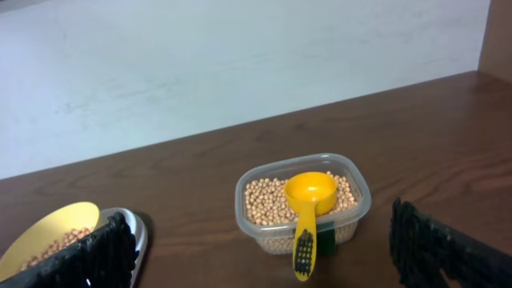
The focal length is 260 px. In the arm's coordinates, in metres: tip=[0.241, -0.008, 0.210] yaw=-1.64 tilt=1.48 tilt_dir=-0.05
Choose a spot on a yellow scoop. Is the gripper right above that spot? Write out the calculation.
Yellow scoop: at (310, 188)
Where the gripper would land: below the picture
Offset right in the picture ≈ 0.041 m
Offset up in the picture ≈ 0.205 m
Picture right, in the arm's axes = (cos(yaw), sin(yaw)) = (cos(-1.64), sin(-1.64)) = (-0.069, -0.998)
Picture up, in the arm's axes = (-sin(yaw), cos(yaw)) = (0.998, -0.069)
Move = offset right · picture right + offset up · picture up = 0.041 · (-0.069, -0.998) + 0.205 · (0.998, -0.069) = (0.202, -0.055) m
Goal = tip + move = (0.241, -0.008) + (0.202, -0.055) = (0.443, -0.063) m
Distance to move = √(0.202² + (-0.055)²) = 0.209 m
Lined up (within 0.02 m)? 0.209 ≥ 0.02, so no
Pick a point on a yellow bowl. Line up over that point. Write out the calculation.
Yellow bowl: at (77, 216)
Where the gripper would land: below the picture
Offset right in the picture ≈ -0.295 m
Offset up in the picture ≈ 0.205 m
Picture right, in the arm's axes = (cos(yaw), sin(yaw)) = (cos(-1.64), sin(-1.64)) = (-0.069, -0.998)
Picture up, in the arm's axes = (-sin(yaw), cos(yaw)) = (0.998, -0.069)
Move = offset right · picture right + offset up · picture up = -0.295 · (-0.069, -0.998) + 0.205 · (0.998, -0.069) = (0.225, 0.280) m
Goal = tip + move = (0.241, -0.008) + (0.225, 0.280) = (0.466, 0.272) m
Distance to move = √(0.225² + 0.280²) = 0.359 m
Lined up to begin with (within 0.02 m)? 0.359 ≥ 0.02, so no
